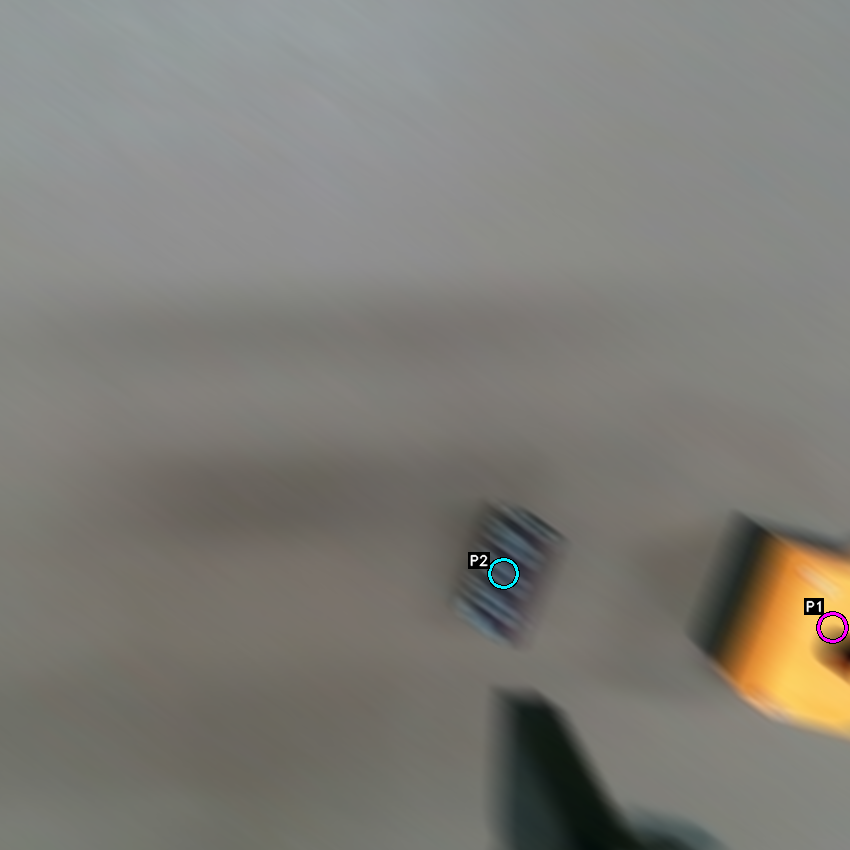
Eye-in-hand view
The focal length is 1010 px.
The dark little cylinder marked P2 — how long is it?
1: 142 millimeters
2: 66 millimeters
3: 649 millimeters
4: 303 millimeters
2: 66 millimeters
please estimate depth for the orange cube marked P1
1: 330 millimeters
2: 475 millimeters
2: 475 millimeters
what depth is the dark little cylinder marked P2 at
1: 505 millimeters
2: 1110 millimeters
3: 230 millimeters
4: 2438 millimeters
1: 505 millimeters
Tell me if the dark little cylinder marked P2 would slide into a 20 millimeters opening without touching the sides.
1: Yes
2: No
2: No
